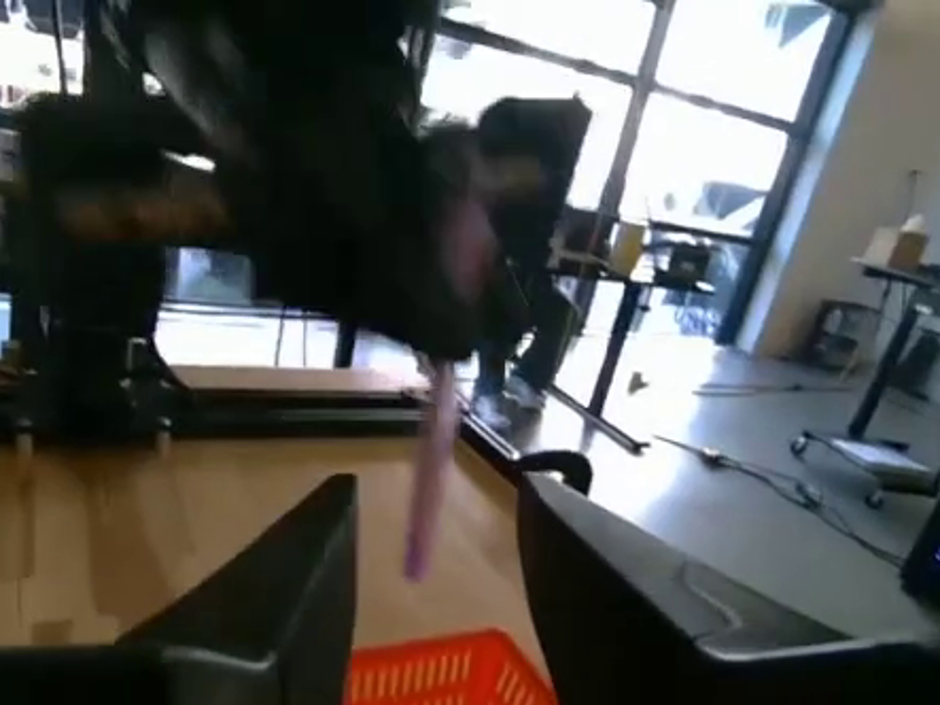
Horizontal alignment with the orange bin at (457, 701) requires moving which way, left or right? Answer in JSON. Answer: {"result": "right"}
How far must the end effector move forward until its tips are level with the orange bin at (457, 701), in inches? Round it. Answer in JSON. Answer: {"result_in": 7}
